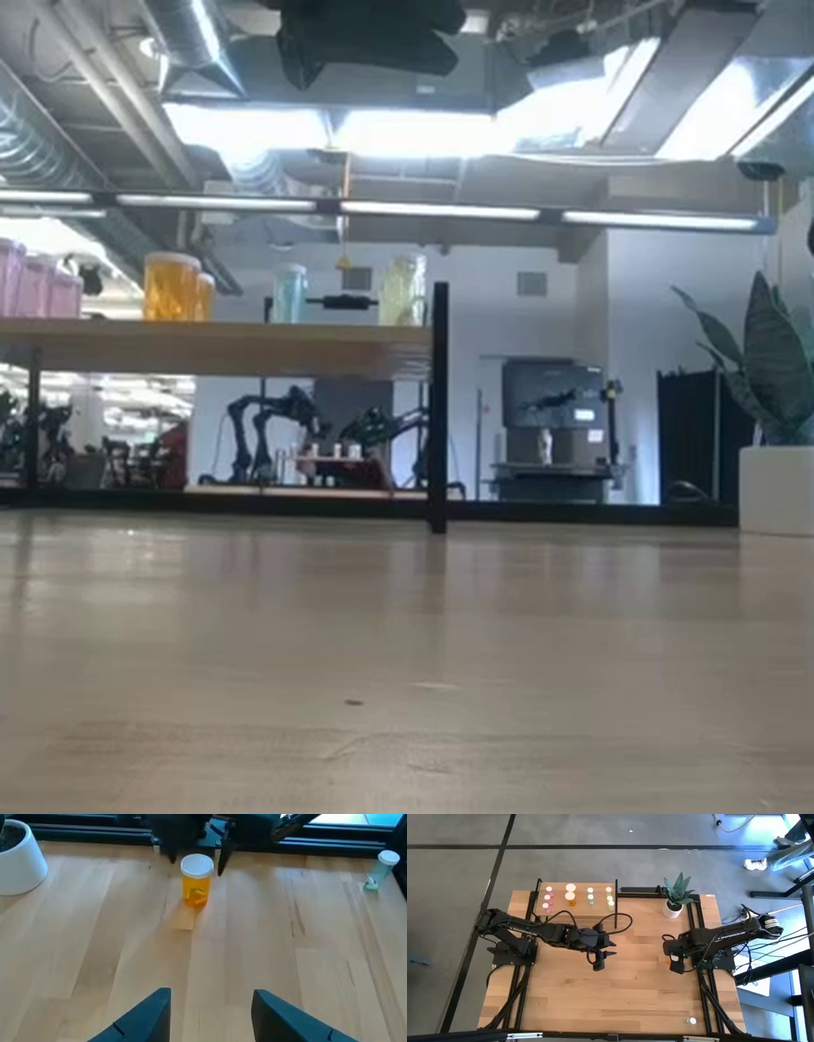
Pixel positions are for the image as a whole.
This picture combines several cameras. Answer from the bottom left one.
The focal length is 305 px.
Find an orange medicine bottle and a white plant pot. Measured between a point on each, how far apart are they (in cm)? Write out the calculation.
Orange medicine bottle: pixel (196, 879), depth ≈ 42.1 cm
White plant pot: pixel (6, 858), depth ≈ 43.7 cm
Difference in the image plane ≈ 27.8 cm
Depth difference = 43.7 - 42.1 = 1.6 cm
Total distance = √(difference in the image plane² + depth difference²) = √(27.8² + 1.6²) = 27.8 cm
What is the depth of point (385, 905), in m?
0.47
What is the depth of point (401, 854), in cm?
51.6
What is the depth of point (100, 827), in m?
0.57
